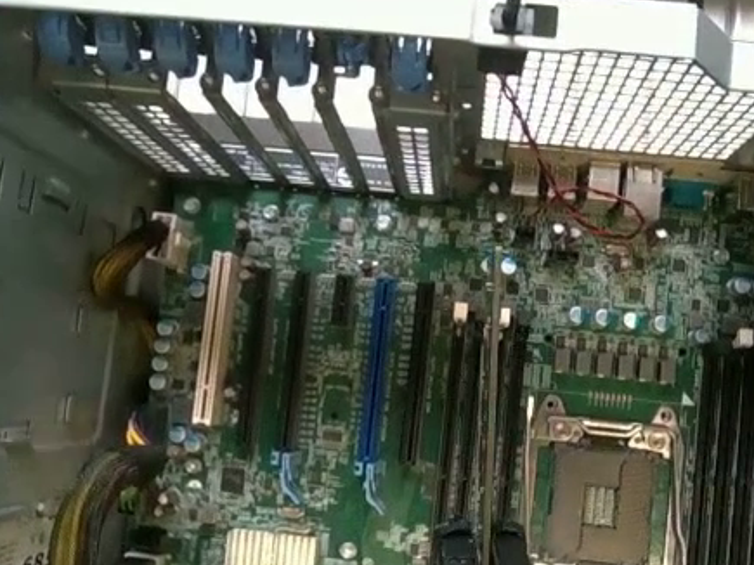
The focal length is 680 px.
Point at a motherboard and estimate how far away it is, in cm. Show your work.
Location: (319, 387)
Edges: (146, 406), (701, 398)
Apparent size = √((701 − 146)² + (406 − 398)²) = 555 px
Physical size ≈ 27.3 cm
Distance from the camera = focal length × physical size ÷ apparent size = 680 × 27.3 ÷ 555 = 33.4 cm
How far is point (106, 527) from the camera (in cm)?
33.1
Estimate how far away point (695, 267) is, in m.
0.341
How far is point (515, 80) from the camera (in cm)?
24.5
